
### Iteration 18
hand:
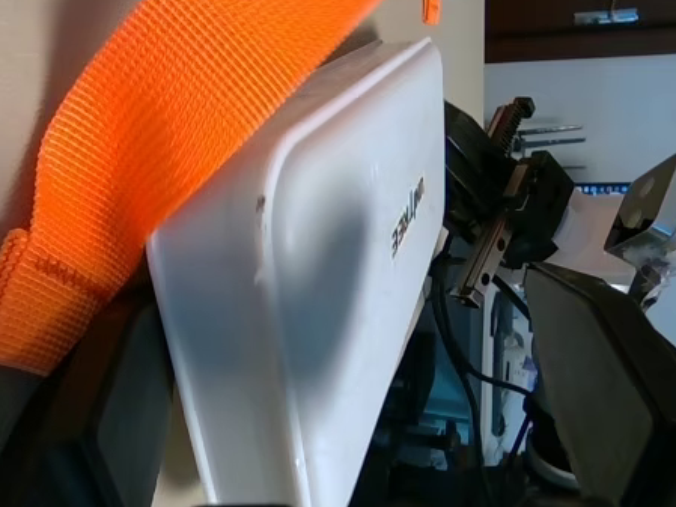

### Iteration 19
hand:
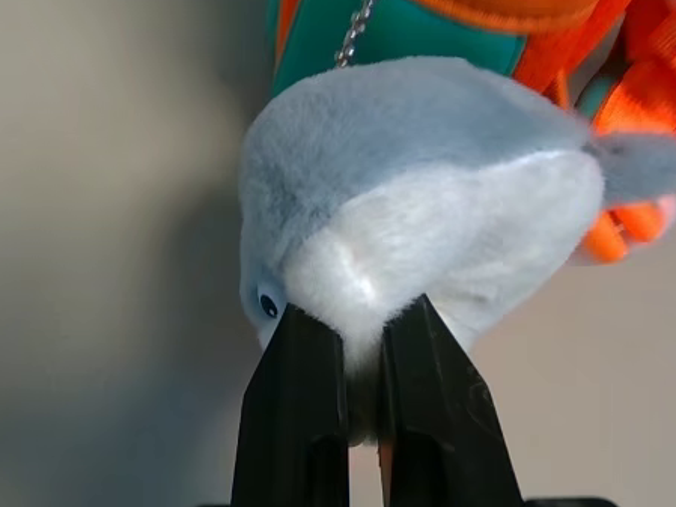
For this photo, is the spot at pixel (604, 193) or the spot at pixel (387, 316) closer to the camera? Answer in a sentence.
It looks like the spot at pixel (387, 316) is nearer.
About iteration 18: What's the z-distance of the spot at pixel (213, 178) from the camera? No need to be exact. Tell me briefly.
Somewhere near 10 centimetres.
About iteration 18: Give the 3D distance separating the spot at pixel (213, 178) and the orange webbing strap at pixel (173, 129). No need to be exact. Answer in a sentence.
The distance is about 1 centimetre.
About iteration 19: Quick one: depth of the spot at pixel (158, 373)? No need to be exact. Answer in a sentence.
I'd estimate 17 centimetres.
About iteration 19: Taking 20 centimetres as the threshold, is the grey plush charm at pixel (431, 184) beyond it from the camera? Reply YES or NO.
NO.
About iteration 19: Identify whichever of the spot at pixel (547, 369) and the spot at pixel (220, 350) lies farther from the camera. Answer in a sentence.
The spot at pixel (547, 369) sits farther back.
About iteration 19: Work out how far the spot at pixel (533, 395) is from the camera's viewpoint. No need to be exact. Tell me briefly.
Around 21 centimetres.
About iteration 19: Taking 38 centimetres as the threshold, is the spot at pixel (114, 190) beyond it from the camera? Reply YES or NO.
NO.
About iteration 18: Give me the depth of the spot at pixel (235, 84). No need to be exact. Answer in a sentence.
Its depth is about 10 centimetres.
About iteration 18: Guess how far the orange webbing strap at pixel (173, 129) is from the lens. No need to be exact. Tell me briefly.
10 centimetres, roughly.
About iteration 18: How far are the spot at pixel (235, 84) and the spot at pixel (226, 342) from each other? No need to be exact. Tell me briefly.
About 4 centimetres apart.
